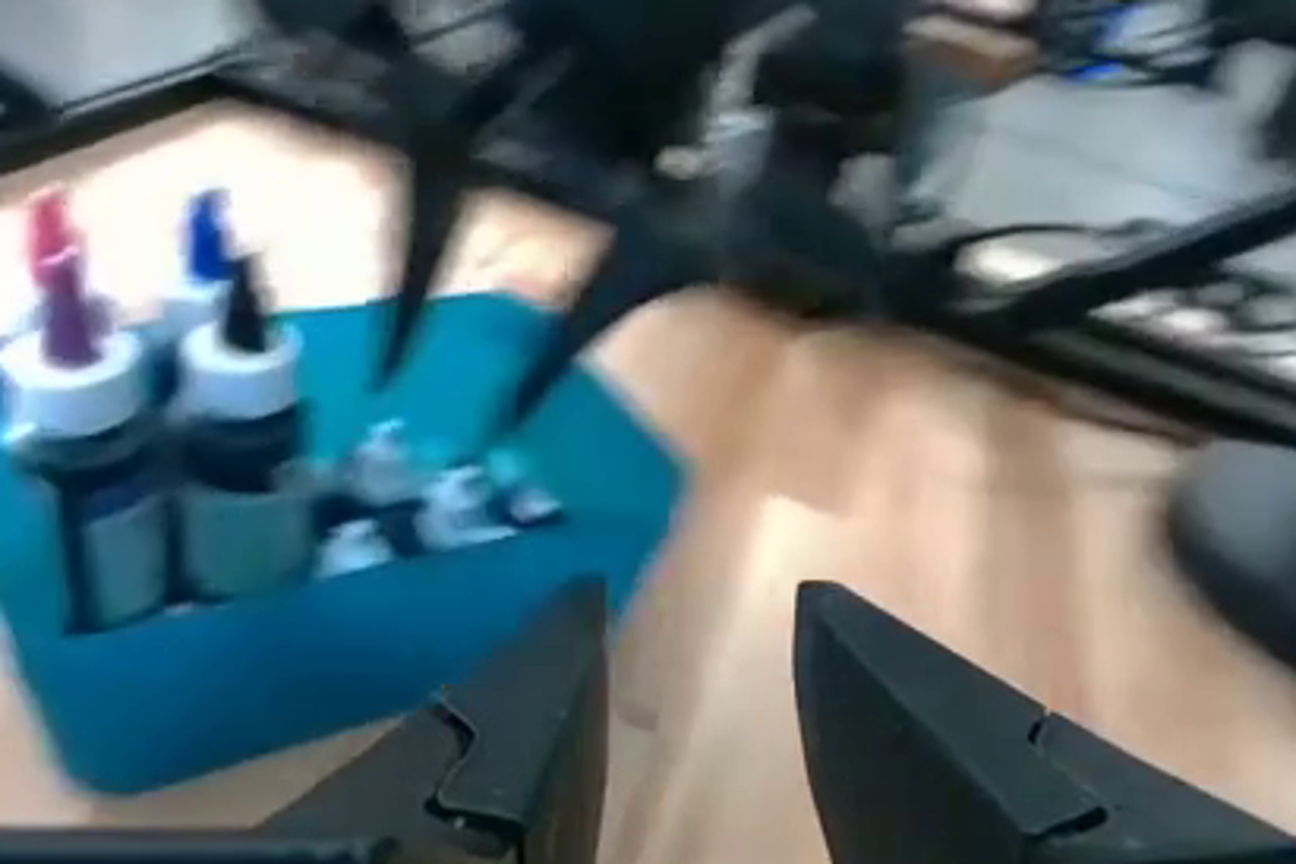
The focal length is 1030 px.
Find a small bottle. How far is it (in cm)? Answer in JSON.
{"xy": [250, 490], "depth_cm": 26.3}
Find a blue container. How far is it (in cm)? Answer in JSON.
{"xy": [171, 695], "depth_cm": 23.5}
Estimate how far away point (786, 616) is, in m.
0.371
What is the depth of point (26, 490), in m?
0.245
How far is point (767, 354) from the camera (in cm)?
52.9
